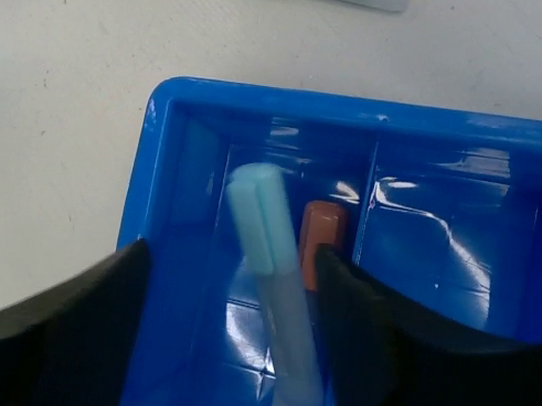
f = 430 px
Which one's nearer, the surface at (427, 273) or the blue tray at (261, 100)?
[A] the blue tray at (261, 100)
[B] the surface at (427, 273)
=> A
Next, the distance between the teal marker at (277, 309) and the blue tray at (261, 100).
[A] 18.9 centimetres
[B] 10.0 centimetres
=> B
Roughly how far is the surface at (23, 84) from the surface at (425, 124) in the actual scene?
[A] 12.5 centimetres
[B] 5.9 centimetres
[C] 26.4 centimetres
[D] 55.7 centimetres
=> C
Give me the range from the camera to the teal marker at (277, 309).
[A] 88.7 centimetres
[B] 42.9 centimetres
[C] 20.8 centimetres
=> C
